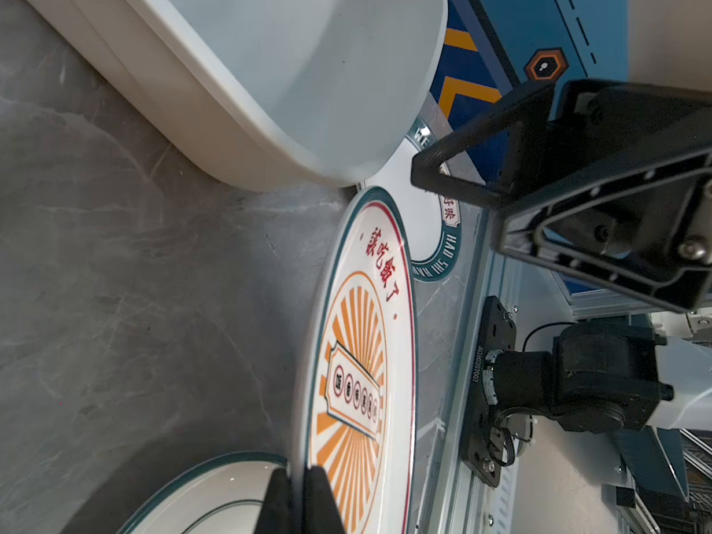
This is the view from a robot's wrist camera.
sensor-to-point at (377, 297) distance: 19cm
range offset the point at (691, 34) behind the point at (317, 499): 8cm
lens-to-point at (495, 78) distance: 55cm
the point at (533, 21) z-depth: 50cm
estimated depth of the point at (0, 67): 17cm
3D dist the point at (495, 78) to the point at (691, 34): 42cm
